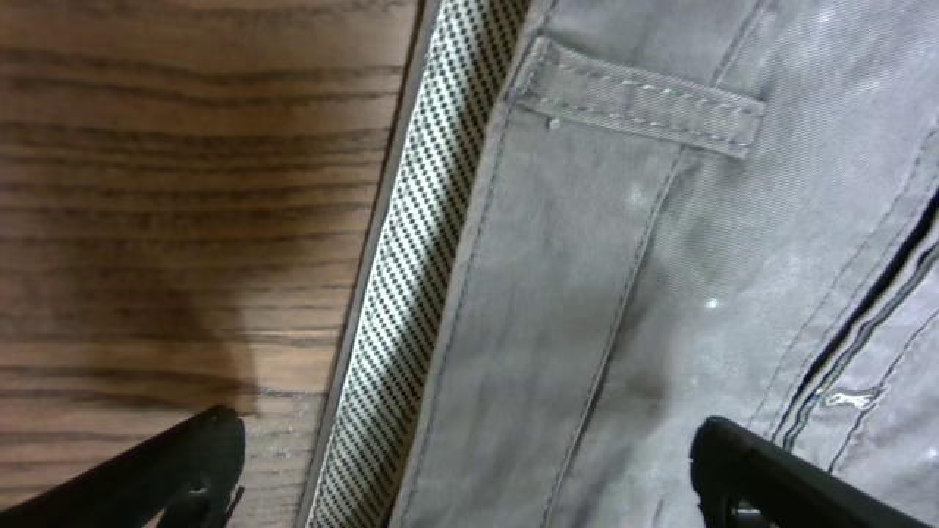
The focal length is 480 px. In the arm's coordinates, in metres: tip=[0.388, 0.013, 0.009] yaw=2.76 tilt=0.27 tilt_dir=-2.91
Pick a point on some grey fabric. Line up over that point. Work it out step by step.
Grey fabric: at (677, 254)
Where the gripper would land: (457, 404)
Gap right in the image ≈ 0.045 m
Gap up in the image ≈ 0.034 m
Image right, in the arm's axes = (cos(yaw), sin(yaw)) = (cos(2.76), sin(2.76)) = (-0.928, 0.372)
Image up, in the arm's axes = (-sin(yaw), cos(yaw)) = (-0.372, -0.928)
Move = gap right · image right + gap up · image up = 0.045 · (-0.928, 0.372) + 0.034 · (-0.372, -0.928) = (-0.054, -0.015) m
New position = tip + move = (0.388, 0.013) + (-0.054, -0.015) = (0.334, -0.002) m
Length of the move = √((-0.054)² + (-0.015)²) = 0.056 m
Lined up already (within 0.02 m)? 0.056 ≥ 0.02, so no
